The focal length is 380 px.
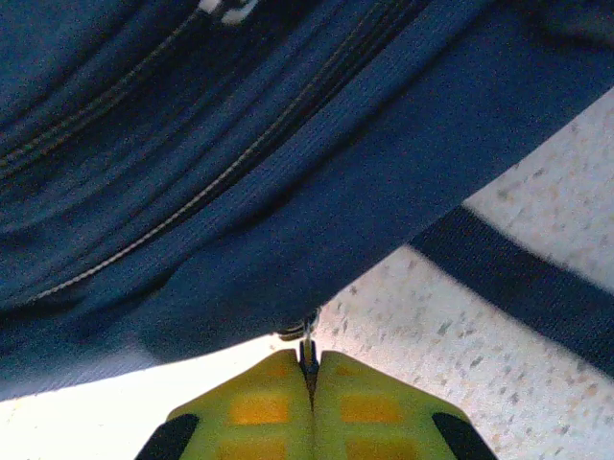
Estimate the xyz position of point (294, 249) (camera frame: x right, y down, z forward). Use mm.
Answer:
(-5, 5, 127)

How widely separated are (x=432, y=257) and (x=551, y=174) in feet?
0.167

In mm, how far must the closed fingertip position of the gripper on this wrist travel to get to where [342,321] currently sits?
47

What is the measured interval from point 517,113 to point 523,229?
4.0 cm

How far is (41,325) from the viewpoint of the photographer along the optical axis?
14.1 centimetres

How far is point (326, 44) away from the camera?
13.0 cm

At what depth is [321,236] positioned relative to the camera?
0.416 feet

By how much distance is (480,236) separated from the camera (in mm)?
133

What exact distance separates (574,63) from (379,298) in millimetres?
104

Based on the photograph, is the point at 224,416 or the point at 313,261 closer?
the point at 224,416

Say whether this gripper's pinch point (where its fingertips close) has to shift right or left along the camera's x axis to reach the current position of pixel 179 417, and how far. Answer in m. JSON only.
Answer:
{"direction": "left", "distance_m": 0.023}

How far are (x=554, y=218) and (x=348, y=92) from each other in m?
0.085

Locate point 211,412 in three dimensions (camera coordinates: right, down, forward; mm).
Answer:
(-17, 31, 64)

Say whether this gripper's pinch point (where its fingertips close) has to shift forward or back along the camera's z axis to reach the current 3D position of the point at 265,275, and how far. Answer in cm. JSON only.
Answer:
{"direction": "forward", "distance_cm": 3.4}

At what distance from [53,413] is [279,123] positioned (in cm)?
14.6

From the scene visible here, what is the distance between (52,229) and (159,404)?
3.10 inches

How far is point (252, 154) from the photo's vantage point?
133 millimetres

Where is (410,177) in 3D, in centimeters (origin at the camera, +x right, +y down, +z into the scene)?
(3.4, -1.9, 12.7)

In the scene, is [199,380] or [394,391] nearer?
[394,391]

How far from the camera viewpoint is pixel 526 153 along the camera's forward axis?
0.130 m

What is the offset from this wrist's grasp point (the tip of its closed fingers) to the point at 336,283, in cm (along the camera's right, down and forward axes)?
(0.8, -1.8, 3.6)

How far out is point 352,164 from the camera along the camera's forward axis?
0.129 metres

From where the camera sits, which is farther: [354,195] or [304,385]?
[354,195]

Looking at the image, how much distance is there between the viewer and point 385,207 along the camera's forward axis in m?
0.127

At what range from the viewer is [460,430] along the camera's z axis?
0.057 meters
